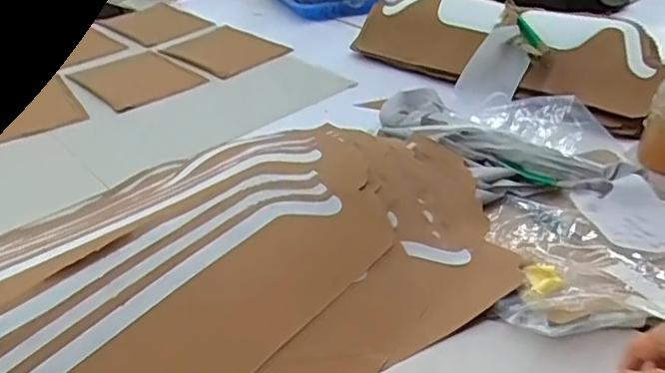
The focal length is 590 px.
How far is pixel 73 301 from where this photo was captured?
15.90 inches

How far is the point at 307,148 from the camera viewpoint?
584 mm

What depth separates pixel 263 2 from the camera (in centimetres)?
127.3

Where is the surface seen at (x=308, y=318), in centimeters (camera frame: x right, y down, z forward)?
(-1.8, 9.9, 44.1)

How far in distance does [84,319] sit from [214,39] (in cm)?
78.1

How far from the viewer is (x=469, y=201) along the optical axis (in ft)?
1.87

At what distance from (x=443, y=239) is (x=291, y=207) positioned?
14.1 cm

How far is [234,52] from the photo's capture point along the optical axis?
106.4 cm

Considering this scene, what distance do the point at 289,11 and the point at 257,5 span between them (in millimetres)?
145

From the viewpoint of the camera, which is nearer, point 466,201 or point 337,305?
point 337,305

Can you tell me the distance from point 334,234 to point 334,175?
0.07 meters

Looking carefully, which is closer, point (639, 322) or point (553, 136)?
point (639, 322)

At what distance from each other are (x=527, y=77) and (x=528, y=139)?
116 millimetres

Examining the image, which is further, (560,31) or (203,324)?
(560,31)

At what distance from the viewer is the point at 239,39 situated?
107.0 cm

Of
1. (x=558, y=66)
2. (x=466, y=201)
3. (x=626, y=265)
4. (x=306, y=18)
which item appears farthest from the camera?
(x=306, y=18)

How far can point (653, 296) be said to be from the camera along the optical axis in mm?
445

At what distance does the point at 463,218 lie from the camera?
55.2cm

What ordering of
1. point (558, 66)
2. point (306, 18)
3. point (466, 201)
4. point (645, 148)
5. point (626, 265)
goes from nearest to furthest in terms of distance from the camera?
point (626, 265) → point (466, 201) → point (645, 148) → point (558, 66) → point (306, 18)

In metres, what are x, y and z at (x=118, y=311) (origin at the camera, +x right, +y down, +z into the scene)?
(-0.149, 0.087, 0.410)

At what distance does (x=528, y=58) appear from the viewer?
0.74m

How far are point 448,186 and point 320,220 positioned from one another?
0.15 meters

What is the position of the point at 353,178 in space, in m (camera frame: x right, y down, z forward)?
(0.020, -0.008, 0.545)
